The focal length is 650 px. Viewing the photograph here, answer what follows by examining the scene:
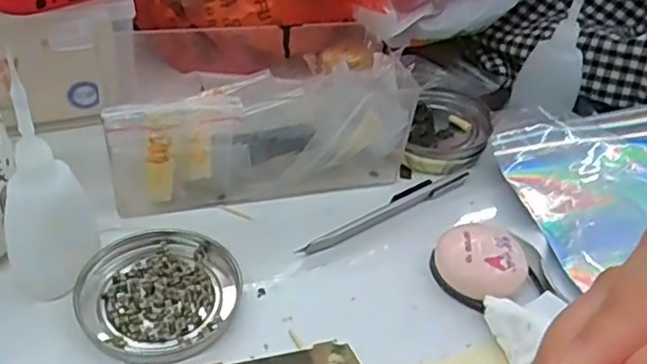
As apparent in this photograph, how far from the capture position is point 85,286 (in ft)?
1.072

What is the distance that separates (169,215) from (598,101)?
0.310m

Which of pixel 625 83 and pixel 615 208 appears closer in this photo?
pixel 615 208

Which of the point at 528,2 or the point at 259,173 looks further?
the point at 528,2

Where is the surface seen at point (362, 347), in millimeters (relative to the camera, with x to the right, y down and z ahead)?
(19, 81, 320)

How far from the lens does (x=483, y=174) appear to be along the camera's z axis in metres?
0.422

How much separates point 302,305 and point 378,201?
9.3 centimetres

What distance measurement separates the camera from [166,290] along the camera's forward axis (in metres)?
0.331

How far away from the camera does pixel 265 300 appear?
336 millimetres

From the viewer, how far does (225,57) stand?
1.565 feet

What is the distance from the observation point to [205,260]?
0.349 metres

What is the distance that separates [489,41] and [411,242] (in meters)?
0.222

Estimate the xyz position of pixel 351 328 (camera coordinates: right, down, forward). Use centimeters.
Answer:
(1.4, 7.4, 32.8)

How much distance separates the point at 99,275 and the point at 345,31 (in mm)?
265

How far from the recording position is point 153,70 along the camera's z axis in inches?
18.18

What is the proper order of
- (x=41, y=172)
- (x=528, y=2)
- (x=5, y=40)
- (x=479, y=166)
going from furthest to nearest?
(x=528, y=2) > (x=479, y=166) > (x=5, y=40) > (x=41, y=172)

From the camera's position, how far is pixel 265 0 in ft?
1.428

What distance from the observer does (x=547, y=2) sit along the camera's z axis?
1.694ft

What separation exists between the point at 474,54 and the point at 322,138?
209 mm

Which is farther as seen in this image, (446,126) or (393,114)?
(446,126)

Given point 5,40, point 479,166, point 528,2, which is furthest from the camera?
point 528,2

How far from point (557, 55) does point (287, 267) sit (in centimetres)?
24.8

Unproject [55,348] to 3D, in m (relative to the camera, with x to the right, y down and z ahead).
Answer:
(-0.124, 0.077, 0.302)
